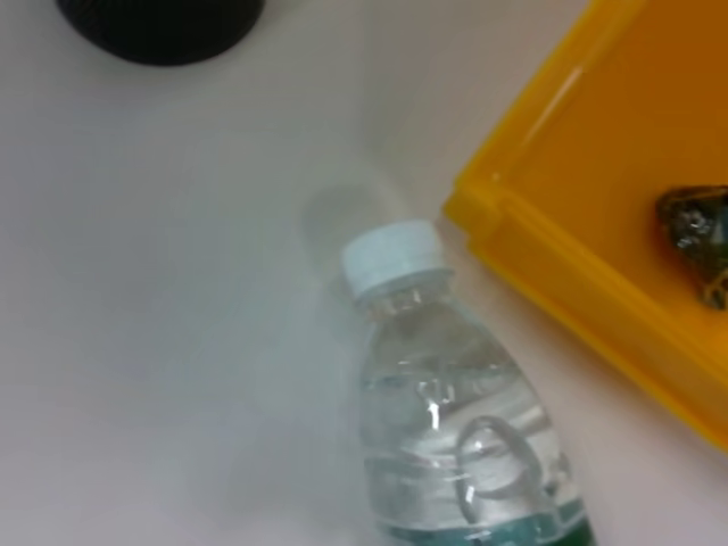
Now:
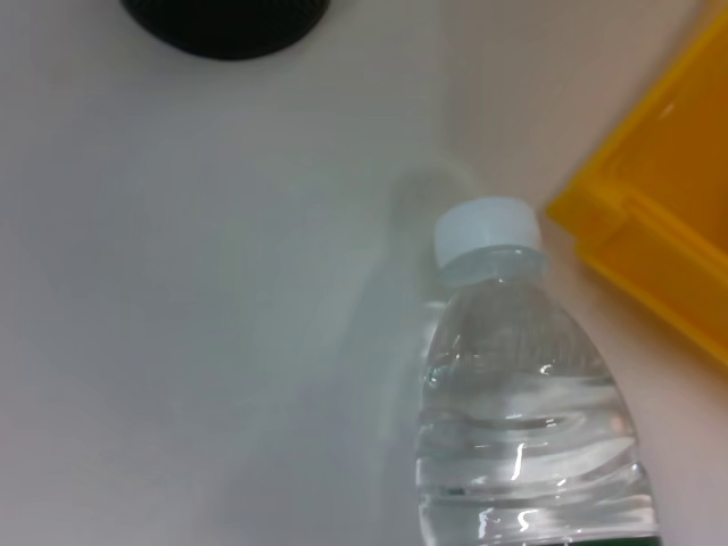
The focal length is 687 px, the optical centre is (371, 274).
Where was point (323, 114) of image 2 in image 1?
[253, 118]
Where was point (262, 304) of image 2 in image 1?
[187, 291]
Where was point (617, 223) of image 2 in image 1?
[496, 221]
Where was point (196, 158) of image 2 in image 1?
[130, 156]
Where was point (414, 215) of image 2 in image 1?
[334, 213]
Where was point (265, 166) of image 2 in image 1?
[196, 165]
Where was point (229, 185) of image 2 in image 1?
[160, 182]
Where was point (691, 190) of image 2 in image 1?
[591, 196]
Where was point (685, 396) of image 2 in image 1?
[578, 384]
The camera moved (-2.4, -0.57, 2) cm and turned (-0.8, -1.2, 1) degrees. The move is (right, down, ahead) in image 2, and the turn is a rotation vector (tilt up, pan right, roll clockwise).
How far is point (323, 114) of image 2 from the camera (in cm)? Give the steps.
In image 1: (253, 118)
Lens distortion: small
With the camera's turn undone = (253, 118) rotated by (0.8, 1.2, -1) degrees = (265, 110)
Parallax in x = 265 - 323 = -58 px
Pixels from centre = 265 - 371 = -106 px
Depth = (focal length · move right - pixels from centre · move ahead) / parallax = (687 · (-2.4) - (-106) · 2) / (-58) = (-1648.8 - (-212)) / (-58) = -1436.8 / (-58) = 24.8 cm
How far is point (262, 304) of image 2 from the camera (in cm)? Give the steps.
In image 1: (187, 291)
Lens distortion: small
With the camera's turn undone = (187, 291) rotated by (0.8, 1.2, -1) degrees = (203, 284)
Parallax in x = 203 - 262 = -59 px
Pixels from centre = 203 - 371 = -168 px
Depth = (focal length · move right - pixels from centre · move ahead) / parallax = (687 · (-2.4) - (-168) · 2) / (-59) = (-1648.8 - (-336)) / (-59) = -1312.8 / (-59) = 22.3 cm
